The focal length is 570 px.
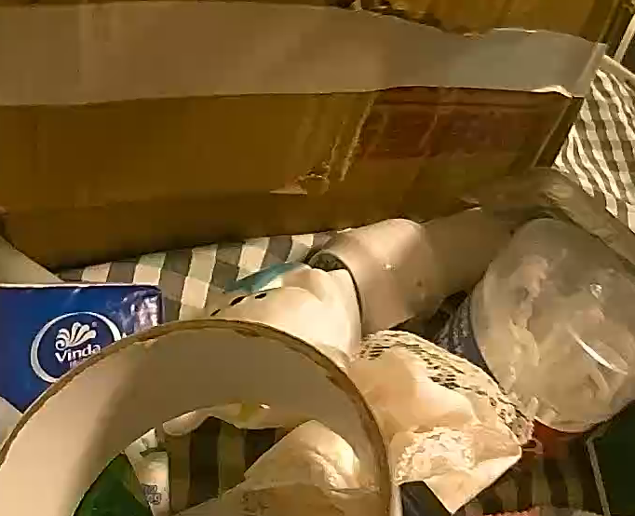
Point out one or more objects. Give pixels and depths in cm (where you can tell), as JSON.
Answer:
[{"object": "Vinda tissue pack", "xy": [72, 334], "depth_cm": 14.6}, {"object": "torn cardboard box", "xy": [259, 54], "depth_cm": 15.2}, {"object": "clear plastic container", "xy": [566, 324]}]

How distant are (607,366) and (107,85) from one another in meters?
0.16

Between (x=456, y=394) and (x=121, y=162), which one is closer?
(x=456, y=394)

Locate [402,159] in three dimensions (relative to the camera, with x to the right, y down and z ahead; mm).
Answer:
(35, -38, 223)

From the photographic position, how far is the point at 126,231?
189mm

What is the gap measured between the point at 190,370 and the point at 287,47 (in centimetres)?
9.2

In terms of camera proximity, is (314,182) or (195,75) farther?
(314,182)

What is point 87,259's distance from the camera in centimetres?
19.2

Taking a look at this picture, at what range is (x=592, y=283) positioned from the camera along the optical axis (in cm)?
16.5

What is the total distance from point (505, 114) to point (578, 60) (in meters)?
0.04

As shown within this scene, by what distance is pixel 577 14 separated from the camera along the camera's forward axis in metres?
0.20

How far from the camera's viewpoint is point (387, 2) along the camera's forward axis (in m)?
0.15

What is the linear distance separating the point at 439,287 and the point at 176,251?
101mm

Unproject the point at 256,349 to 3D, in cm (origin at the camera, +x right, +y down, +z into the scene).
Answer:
(-1.2, 1.8, 11.5)

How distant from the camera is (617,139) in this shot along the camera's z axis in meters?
0.42

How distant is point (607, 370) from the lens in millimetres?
155

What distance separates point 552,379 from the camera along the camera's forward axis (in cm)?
15.5

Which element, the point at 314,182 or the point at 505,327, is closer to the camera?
the point at 505,327
